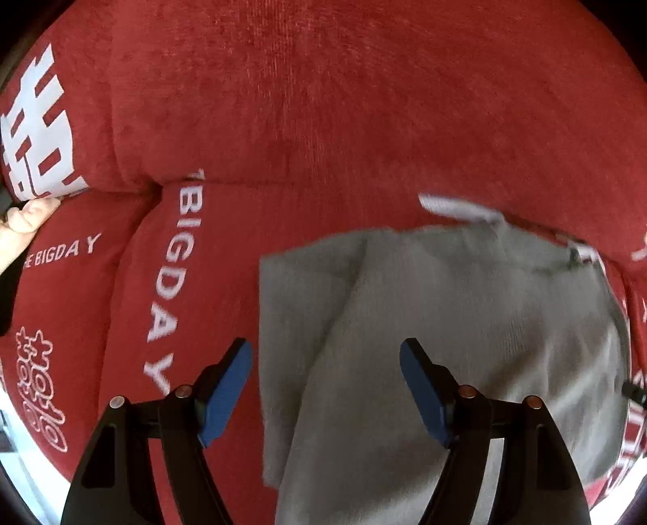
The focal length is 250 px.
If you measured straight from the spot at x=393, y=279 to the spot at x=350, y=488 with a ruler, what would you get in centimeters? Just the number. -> 15
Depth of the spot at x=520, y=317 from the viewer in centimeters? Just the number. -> 17
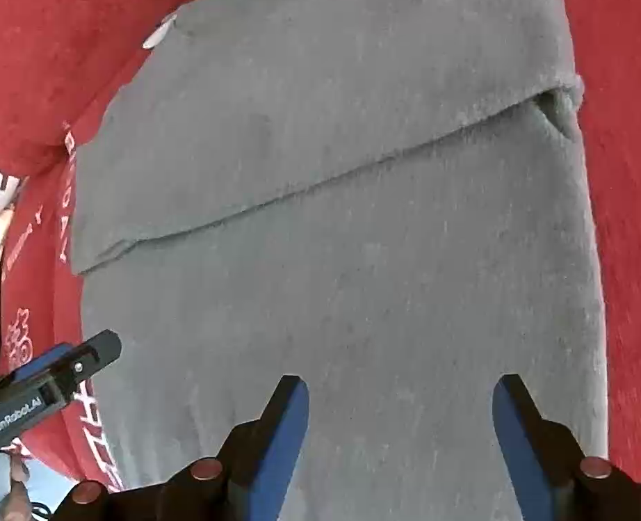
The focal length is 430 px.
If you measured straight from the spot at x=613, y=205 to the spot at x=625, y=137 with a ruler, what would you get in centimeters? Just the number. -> 3
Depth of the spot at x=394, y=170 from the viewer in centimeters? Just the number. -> 19
